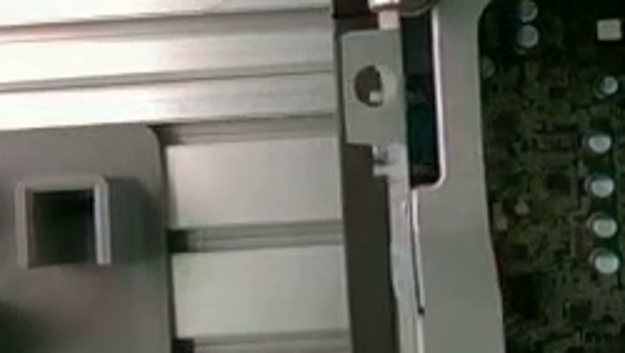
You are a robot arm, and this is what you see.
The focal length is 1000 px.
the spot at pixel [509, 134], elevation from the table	1.7 cm
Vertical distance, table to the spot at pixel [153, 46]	0.0 cm
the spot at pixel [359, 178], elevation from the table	1.6 cm
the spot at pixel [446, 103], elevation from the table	15.2 cm
